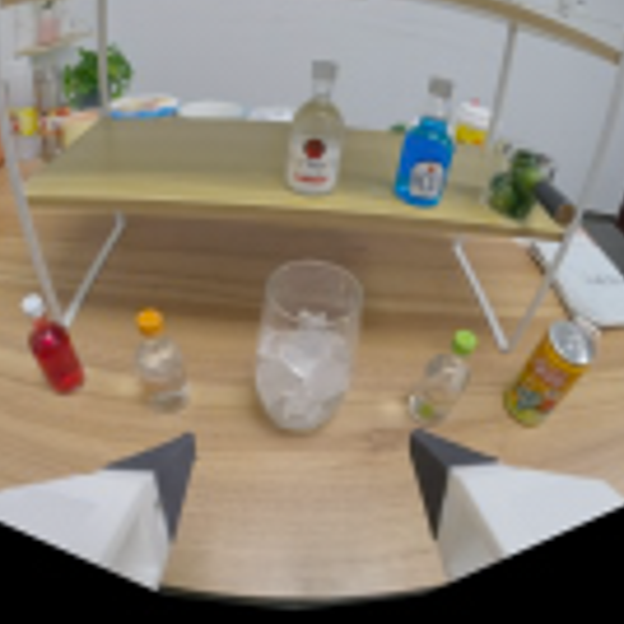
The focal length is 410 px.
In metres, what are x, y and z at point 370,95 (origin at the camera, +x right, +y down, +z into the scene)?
(0.314, -1.102, 1.871)

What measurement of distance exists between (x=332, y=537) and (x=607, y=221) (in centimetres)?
327.5

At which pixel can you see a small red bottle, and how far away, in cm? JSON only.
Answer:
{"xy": [53, 351], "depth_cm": 28.0}

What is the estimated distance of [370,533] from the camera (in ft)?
0.884

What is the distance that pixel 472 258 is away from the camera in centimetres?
54.4

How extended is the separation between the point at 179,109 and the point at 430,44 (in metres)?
1.682

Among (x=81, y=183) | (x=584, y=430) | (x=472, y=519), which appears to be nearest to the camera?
(x=472, y=519)

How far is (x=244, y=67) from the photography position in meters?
1.736

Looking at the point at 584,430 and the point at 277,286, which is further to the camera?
the point at 584,430

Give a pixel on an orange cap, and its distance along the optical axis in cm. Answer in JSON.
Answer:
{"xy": [151, 323], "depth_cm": 27.0}

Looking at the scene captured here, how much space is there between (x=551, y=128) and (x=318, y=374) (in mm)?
2532

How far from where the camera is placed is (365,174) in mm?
336

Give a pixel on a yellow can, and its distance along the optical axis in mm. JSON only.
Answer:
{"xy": [547, 374], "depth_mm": 306}

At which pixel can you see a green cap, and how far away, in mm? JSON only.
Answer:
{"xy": [463, 342], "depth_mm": 289}

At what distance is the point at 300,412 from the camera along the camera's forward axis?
292 millimetres

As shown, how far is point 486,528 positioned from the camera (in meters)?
0.071

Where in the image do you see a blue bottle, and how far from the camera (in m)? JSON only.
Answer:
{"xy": [426, 151], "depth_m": 0.271}

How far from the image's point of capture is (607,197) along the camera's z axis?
2.346 meters

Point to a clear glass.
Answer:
[305, 346]

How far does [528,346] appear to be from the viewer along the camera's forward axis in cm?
42.5

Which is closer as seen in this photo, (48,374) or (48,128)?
(48,374)

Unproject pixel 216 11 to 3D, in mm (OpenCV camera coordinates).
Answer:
(-453, -1420, 1518)

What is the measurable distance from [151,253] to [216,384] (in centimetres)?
21.5
